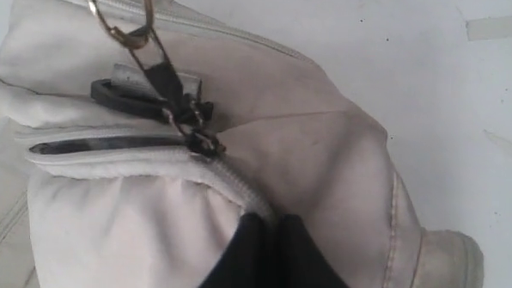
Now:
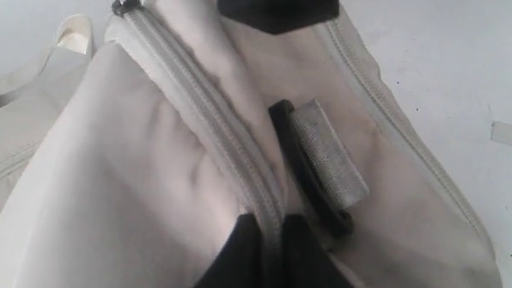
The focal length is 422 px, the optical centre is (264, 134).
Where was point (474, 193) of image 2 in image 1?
[465, 98]
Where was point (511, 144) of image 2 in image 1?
[490, 37]
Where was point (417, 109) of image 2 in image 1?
[388, 37]
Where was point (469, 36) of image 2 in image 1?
out of view
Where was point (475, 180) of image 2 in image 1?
[463, 86]
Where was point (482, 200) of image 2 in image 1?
[475, 103]
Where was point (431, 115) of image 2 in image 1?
[403, 38]
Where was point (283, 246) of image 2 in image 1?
on the gripper
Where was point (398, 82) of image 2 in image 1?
[361, 19]
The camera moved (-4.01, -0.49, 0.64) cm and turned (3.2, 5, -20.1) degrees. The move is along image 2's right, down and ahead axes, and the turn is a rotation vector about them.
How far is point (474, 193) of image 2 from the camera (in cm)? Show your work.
Same point in image 1: (465, 98)
Lens distortion: small
Without the rotation = (465, 98) rotated by (-3.2, -5, 20.1) degrees = (419, 184)
Parallax in x = 419 - 474 = -55 px
Pixels from centre = 419 - 264 = 155 px
Depth = (focal length * move right - pixels from centre * move ahead) / parallax = (422 * (-4.01) - 155 * 0.64) / (-55) = (-1692.22 - 99.2) / (-55) = -1791.42 / (-55) = 32.6 cm
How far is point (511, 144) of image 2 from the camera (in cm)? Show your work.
Same point in image 1: (490, 37)
Lens distortion: small
Without the rotation = (490, 37) rotated by (-3.2, -5, 20.1) degrees = (458, 138)
Parallax in x = 458 - 511 = -53 px
Pixels from centre = 458 - 264 = 194 px
Depth = (focal length * move right - pixels from centre * move ahead) / parallax = (422 * (-4.01) - 194 * 0.64) / (-53) = (-1692.22 - 124.16) / (-53) = -1816.38 / (-53) = 34.3 cm
